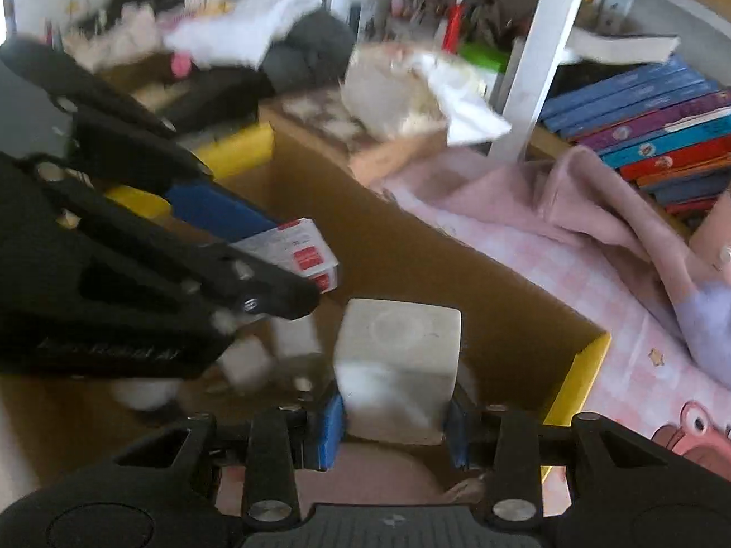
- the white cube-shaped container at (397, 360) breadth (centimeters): 3.5
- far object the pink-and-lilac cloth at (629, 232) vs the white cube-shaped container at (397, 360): pink-and-lilac cloth
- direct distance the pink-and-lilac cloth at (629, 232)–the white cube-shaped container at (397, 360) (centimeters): 35.3
